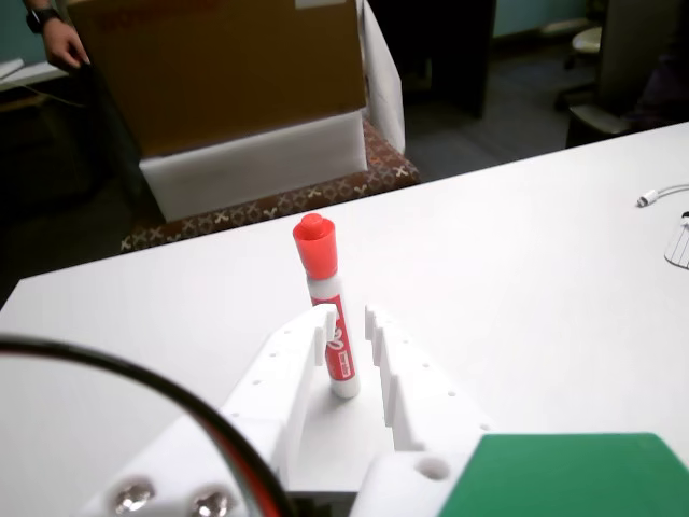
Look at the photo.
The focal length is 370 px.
Operator: Is the cardboard box seen at <215, 66> less than 30 centimetres out from the lens? True or false?
Robot: false
Operator: So how far is the red marker seen at <314, 243> from the cardboard box seen at <215, 66>? [cm] Leave out the unit.
Robot: 54.3
Operator: Find the distance between the red marker seen at <314, 243> and the camera. [cm] Leave out the unit.
Robot: 13.7
